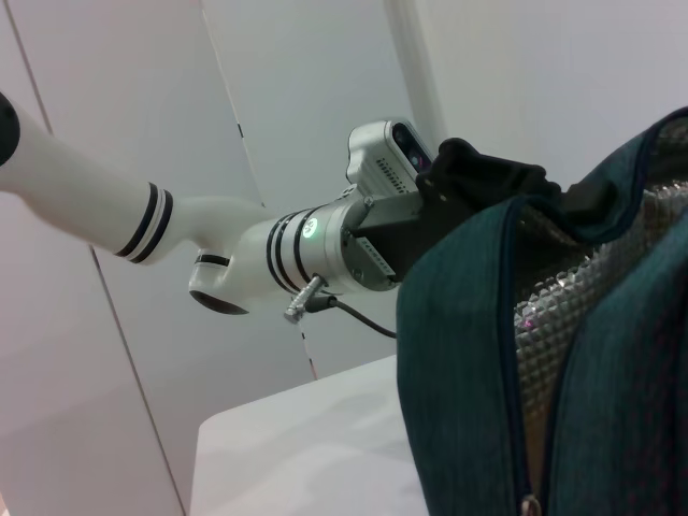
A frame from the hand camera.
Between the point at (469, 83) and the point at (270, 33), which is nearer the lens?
the point at (469, 83)

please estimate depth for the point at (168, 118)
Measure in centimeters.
146 centimeters

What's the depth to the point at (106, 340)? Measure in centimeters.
153 centimeters

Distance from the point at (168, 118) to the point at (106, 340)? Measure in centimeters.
53 centimeters

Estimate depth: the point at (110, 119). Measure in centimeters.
145 centimeters

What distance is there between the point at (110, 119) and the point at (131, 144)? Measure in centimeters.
7 centimeters

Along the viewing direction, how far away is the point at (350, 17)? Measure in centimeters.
138 centimeters

